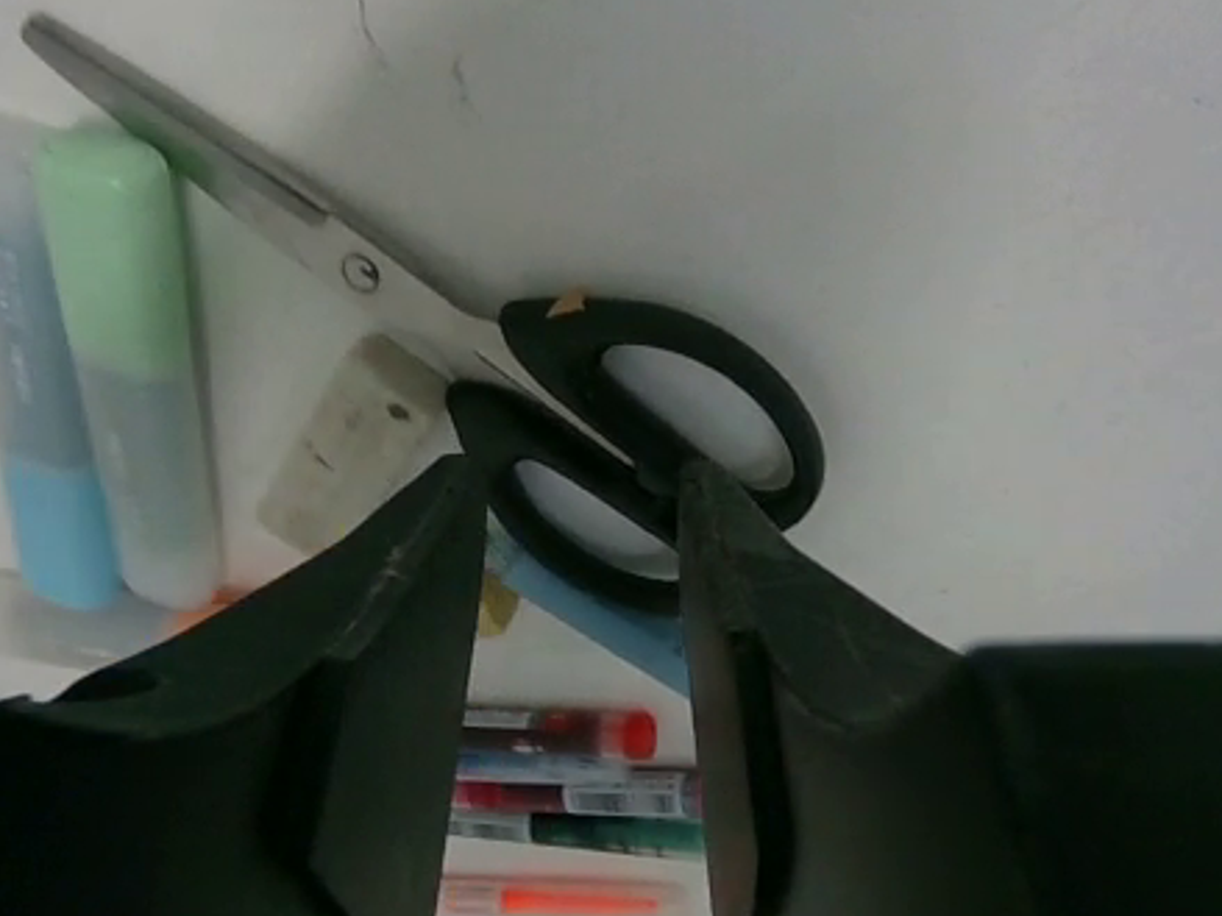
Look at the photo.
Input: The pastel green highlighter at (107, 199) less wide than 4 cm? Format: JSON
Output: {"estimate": true}
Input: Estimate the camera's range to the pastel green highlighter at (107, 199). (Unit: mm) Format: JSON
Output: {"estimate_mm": 182}
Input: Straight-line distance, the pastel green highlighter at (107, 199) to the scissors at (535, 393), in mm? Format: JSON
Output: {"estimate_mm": 79}
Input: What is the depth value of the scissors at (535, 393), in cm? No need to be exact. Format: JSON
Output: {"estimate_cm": 19}
